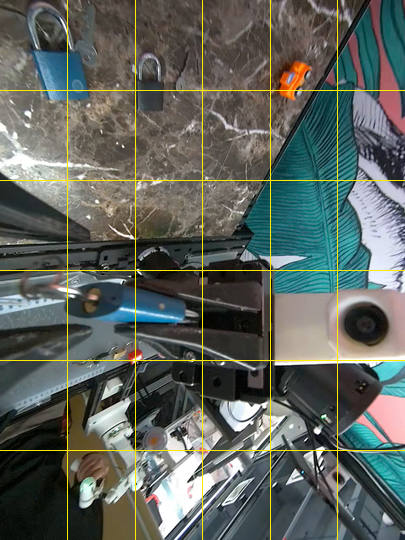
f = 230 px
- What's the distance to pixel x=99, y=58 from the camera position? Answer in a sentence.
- Pixel x=99, y=58 sits 0.242 m from the camera.
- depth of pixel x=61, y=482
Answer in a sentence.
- Seen from the camera, pixel x=61, y=482 lies at a depth of 0.751 m.
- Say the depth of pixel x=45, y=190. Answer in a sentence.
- The camera's distance to pixel x=45, y=190 comes out to 0.291 m.
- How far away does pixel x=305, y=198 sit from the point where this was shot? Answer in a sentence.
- The distance from the camera to pixel x=305, y=198 is 0.546 m.
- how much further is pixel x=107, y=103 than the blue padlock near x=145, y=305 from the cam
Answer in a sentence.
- Relative to the camera, pixel x=107, y=103 is deeper than the blue padlock near x=145, y=305 by 0.174 m.
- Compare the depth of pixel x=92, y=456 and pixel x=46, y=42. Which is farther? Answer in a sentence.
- Seen from the camera, of pixel x=92, y=456 and pixel x=46, y=42 the further one is pixel x=92, y=456.
